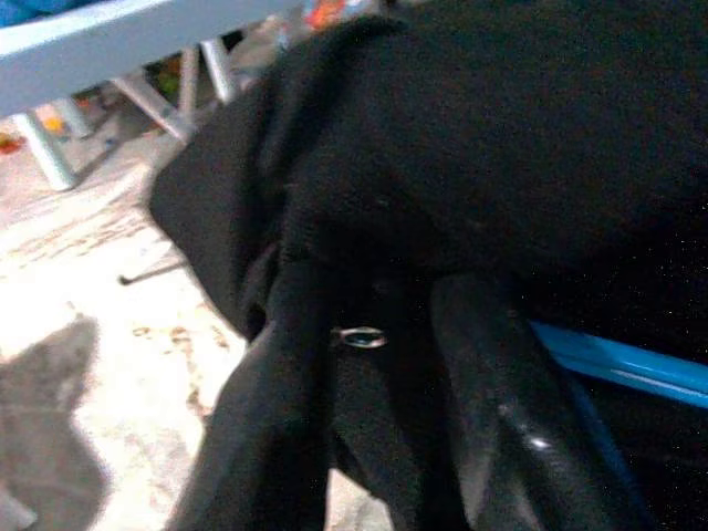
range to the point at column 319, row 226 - 0.090 meters
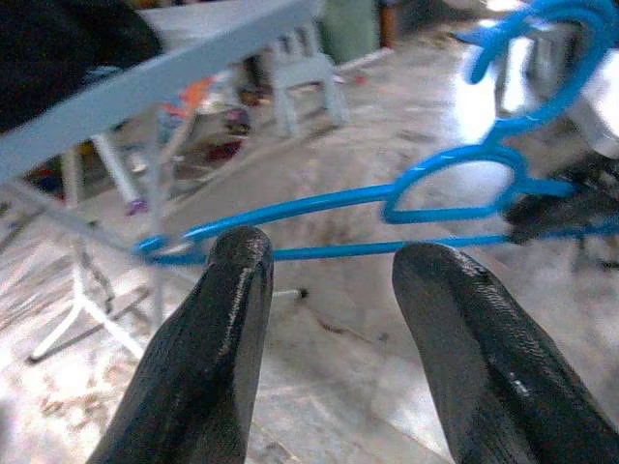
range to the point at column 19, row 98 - 0.356 meters
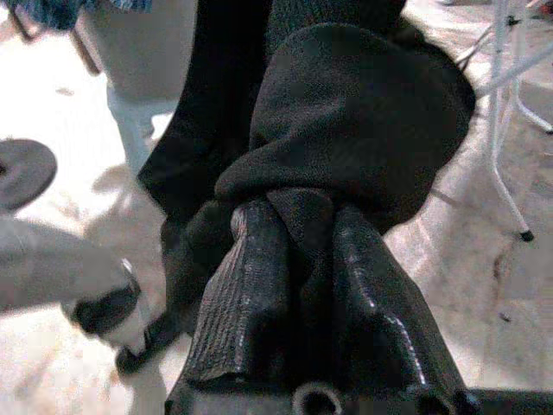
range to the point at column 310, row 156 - 0.085 meters
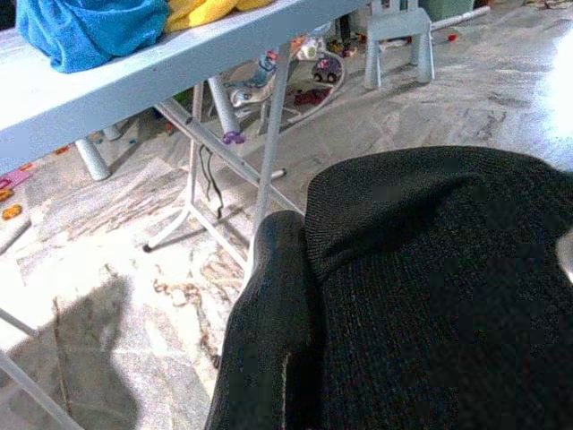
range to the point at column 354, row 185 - 0.080 meters
